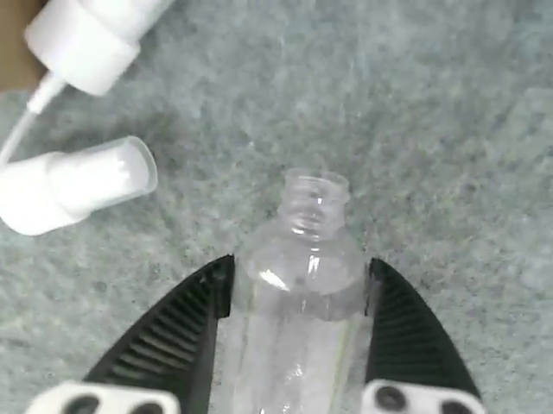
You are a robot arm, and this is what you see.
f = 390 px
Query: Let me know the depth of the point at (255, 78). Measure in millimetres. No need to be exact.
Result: 118 mm.
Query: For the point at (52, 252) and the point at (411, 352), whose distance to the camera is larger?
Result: The point at (52, 252).
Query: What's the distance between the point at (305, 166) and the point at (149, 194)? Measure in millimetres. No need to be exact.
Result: 53 mm.
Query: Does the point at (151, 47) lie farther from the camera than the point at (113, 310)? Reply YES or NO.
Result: NO.
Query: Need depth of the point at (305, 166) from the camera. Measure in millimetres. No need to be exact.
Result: 127 mm.
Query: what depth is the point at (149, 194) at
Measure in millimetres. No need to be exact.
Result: 130 mm.
